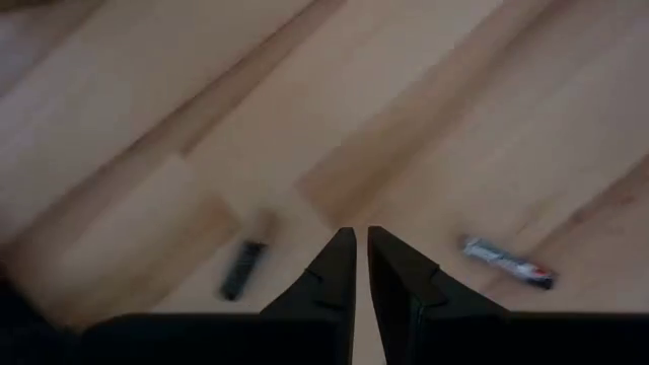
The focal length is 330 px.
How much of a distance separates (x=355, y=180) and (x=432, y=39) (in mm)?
69

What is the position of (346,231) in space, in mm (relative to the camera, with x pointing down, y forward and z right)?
(14, 101, 6)

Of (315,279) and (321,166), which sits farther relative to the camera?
(321,166)

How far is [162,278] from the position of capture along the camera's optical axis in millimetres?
153

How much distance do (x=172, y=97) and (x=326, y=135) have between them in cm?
7.0

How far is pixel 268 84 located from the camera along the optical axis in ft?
0.469

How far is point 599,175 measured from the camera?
145 mm

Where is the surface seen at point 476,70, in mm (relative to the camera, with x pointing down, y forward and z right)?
(-50, 141, 65)

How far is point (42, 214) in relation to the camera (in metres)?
0.151

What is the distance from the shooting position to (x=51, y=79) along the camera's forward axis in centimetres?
14.4

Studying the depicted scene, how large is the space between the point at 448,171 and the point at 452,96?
33 mm

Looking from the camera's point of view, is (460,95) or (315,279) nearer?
(315,279)

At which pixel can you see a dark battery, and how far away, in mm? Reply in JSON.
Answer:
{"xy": [241, 269], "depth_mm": 152}

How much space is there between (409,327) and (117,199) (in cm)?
14.2

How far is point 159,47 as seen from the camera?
142 mm

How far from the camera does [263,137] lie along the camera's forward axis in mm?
145

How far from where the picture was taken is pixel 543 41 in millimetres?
140
